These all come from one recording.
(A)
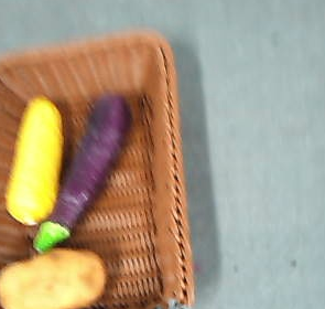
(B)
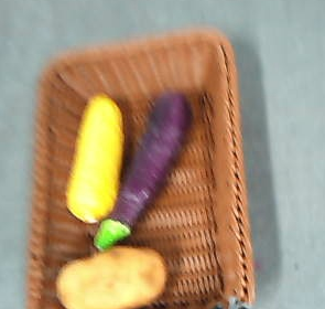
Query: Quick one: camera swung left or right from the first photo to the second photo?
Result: left
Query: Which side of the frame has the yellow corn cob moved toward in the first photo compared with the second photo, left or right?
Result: left
